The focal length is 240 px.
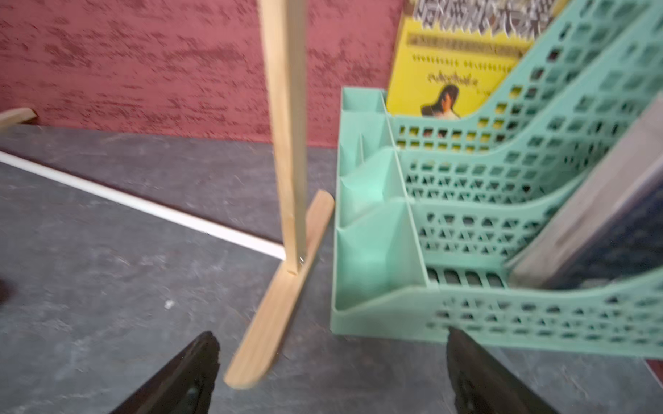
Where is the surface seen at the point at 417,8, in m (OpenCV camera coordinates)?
(0.099, -0.214, 0.283)

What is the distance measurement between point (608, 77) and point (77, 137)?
2.313ft

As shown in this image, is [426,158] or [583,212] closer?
[583,212]

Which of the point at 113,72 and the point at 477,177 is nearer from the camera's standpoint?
the point at 477,177

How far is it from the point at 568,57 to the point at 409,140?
0.620 feet

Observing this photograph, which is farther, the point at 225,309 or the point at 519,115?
the point at 519,115

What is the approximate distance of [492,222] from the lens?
0.791 ft

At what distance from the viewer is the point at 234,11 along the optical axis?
0.33m

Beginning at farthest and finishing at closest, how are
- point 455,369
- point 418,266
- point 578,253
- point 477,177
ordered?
point 477,177, point 578,253, point 418,266, point 455,369

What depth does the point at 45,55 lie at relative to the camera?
14.93 inches

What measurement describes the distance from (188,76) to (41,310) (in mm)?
336

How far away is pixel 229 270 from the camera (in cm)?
26.3

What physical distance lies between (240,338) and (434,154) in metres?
0.27

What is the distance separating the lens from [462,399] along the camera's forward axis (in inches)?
3.34

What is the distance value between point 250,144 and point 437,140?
30.5 centimetres

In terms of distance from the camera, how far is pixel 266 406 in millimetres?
188

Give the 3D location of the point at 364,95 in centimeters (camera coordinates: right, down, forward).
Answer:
(5.3, -16.8, 39.6)

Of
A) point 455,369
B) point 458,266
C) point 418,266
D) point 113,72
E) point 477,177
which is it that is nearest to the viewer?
point 455,369

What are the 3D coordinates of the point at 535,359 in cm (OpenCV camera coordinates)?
(18.5, 12.9, 22.4)

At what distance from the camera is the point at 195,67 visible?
0.38m

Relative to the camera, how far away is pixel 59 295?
0.23 meters

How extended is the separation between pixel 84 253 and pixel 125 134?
249 mm

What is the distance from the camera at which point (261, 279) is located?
259 millimetres
